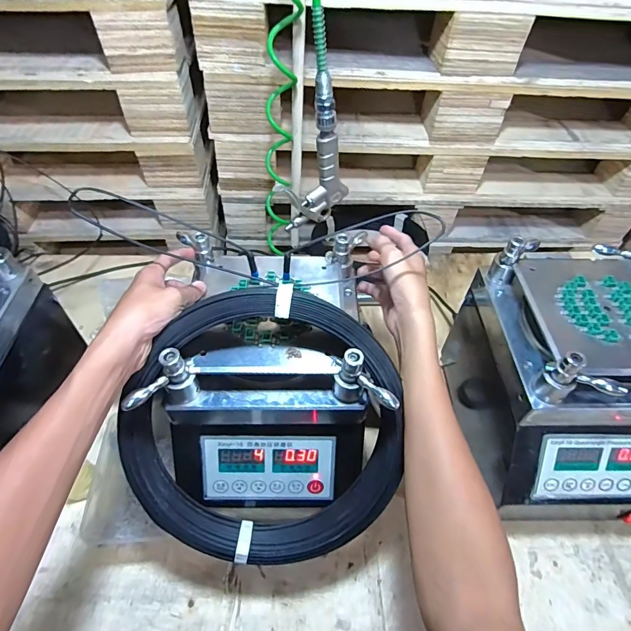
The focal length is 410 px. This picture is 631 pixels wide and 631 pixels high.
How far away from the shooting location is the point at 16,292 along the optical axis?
533 millimetres

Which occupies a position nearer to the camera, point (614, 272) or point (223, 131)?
point (614, 272)

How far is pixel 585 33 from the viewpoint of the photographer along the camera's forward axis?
0.869 meters

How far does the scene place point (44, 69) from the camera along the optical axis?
748 mm

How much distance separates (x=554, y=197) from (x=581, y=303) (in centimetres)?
60.1

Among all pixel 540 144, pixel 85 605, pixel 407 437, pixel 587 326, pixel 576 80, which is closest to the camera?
pixel 407 437

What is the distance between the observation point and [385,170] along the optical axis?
39.42 inches

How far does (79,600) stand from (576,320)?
0.688 m

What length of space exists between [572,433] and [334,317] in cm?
32.1

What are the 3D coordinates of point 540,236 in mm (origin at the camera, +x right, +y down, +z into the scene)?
(587, -205, 1061)

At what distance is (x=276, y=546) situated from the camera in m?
0.452

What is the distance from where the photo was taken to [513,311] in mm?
517

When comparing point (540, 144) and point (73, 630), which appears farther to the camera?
point (540, 144)

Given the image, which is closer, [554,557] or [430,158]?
[554,557]

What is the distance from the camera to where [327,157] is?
1.605 feet

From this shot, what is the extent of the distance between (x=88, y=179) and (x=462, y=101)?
0.869m

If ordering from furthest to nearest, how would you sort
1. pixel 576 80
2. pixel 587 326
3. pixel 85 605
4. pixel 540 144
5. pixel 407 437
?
1. pixel 540 144
2. pixel 576 80
3. pixel 85 605
4. pixel 587 326
5. pixel 407 437

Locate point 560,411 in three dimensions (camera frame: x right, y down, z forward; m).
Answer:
(0.263, 0.103, 0.438)

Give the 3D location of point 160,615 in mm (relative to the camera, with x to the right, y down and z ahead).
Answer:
(-191, 371, 502)

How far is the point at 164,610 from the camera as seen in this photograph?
0.505m

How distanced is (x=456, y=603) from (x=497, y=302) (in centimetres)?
34.8

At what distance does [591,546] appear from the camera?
56.7 cm

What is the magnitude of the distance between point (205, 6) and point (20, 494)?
0.727 metres
